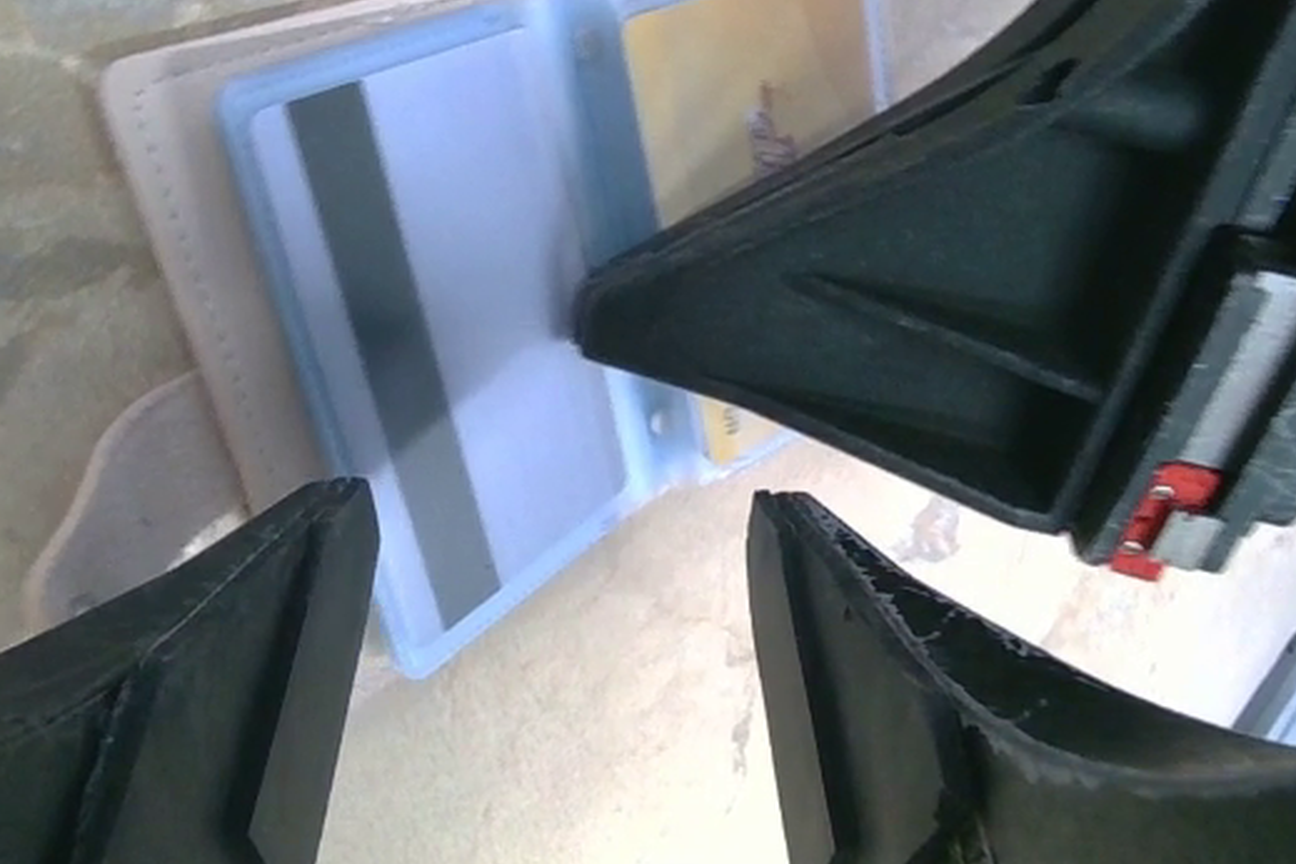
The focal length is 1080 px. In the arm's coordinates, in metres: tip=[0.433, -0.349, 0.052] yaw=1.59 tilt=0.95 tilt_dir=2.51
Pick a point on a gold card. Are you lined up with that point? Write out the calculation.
Gold card: at (750, 63)
Spot straight below the gripper: (435, 464)
Error right in the image: about 0.058 m
Error up in the image: about 0.066 m
Image right, in the arm's axes = (cos(yaw), sin(yaw)) = (cos(1.59), sin(1.59)) = (-0.019, 1.000)
Image up, in the arm's axes = (-sin(yaw), cos(yaw)) = (-1.000, -0.019)
Move = error right * image right + error up * image up = 0.058 * (-0.019, 1.000) + 0.066 * (-1.000, -0.019) = (-0.067, 0.057) m
New position = tip + move = (0.433, -0.349) + (-0.067, 0.057) = (0.366, -0.292) m
Length of the move = sqrt((-0.067)^2 + 0.057^2) = 0.088 m
Lined up (within 0.02 m)? 0.088 >= 0.02, so no
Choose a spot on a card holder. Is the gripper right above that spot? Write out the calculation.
Card holder: at (163, 148)
Spot straight below the gripper: (435, 464)
Error right in the image: about -0.039 m
Error up in the image: about 0.049 m
Image right, in the arm's axes = (cos(yaw), sin(yaw)) = (cos(1.59), sin(1.59)) = (-0.019, 1.000)
Image up, in the arm's axes = (-sin(yaw), cos(yaw)) = (-1.000, -0.019)
Move = error right * image right + error up * image up = -0.039 * (-0.019, 1.000) + 0.049 * (-1.000, -0.019) = (-0.048, -0.040) m
New position = tip + move = (0.433, -0.349) + (-0.048, -0.040) = (0.385, -0.389) m
Length of the move = sqrt((-0.048)^2 + (-0.040)^2) = 0.062 m
Lined up (within 0.02 m)? 0.062 >= 0.02, so no
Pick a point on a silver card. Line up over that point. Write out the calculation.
Silver card: at (505, 223)
Spot straight below the gripper: (435, 464)
Error right in the image: about 0.013 m
Error up in the image: about 0.038 m
Image right, in the arm's axes = (cos(yaw), sin(yaw)) = (cos(1.59), sin(1.59)) = (-0.019, 1.000)
Image up, in the arm's axes = (-sin(yaw), cos(yaw)) = (-1.000, -0.019)
Move = error right * image right + error up * image up = 0.013 * (-0.019, 1.000) + 0.038 * (-1.000, -0.019) = (-0.038, 0.012) m
New position = tip + move = (0.433, -0.349) + (-0.038, 0.012) = (0.395, -0.337) m
Length of the move = sqrt((-0.038)^2 + 0.012^2) = 0.040 m
Lined up to begin with (within 0.02 m)? 0.040 >= 0.02, so no
